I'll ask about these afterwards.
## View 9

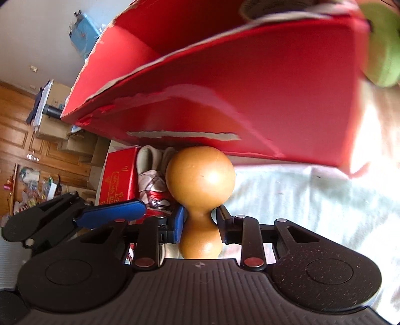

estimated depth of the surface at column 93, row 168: 223.0 centimeters.
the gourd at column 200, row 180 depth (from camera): 11.3 centimeters.
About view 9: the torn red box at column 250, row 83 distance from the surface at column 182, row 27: 25.3 centimeters.
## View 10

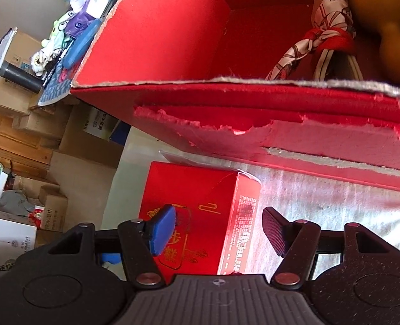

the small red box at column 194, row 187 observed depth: 16.0 centimeters.
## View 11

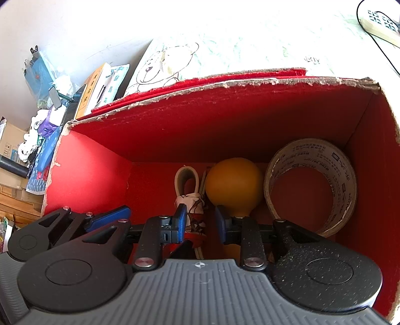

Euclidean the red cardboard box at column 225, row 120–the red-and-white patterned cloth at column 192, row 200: 8.0 centimeters.
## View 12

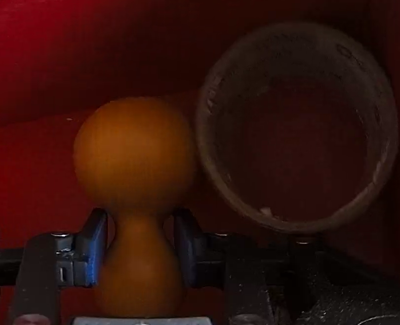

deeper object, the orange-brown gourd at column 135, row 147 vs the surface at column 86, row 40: The surface at column 86, row 40.
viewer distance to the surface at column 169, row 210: 12.4 centimeters.
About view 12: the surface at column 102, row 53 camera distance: 15.6 centimeters.
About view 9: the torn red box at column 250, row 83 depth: 5.7 centimeters.
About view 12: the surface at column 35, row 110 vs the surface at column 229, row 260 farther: The surface at column 35, row 110.
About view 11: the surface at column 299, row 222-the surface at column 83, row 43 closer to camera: The surface at column 299, row 222.
